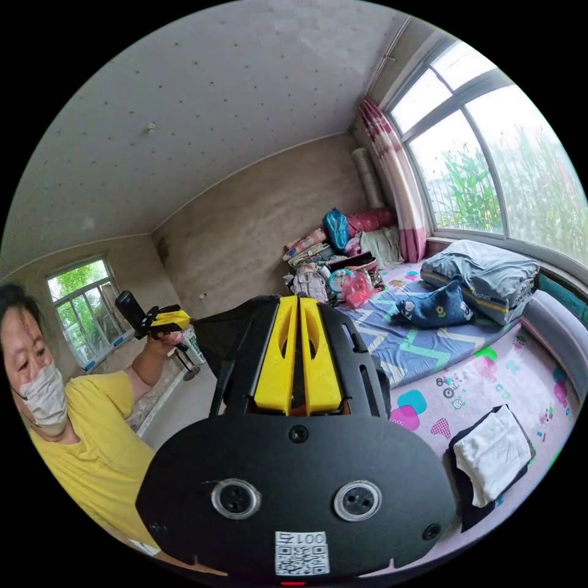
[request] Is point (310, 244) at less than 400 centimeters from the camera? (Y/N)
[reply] Y
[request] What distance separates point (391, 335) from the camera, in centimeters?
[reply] I'd say 90.5 centimeters.
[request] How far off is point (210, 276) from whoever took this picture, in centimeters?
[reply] The depth is 315.1 centimeters.
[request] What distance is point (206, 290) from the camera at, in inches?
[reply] I'd estimate 128.5 inches.
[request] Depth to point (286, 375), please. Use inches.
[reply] It's about 2.7 inches away.
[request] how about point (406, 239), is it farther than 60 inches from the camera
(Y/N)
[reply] Y
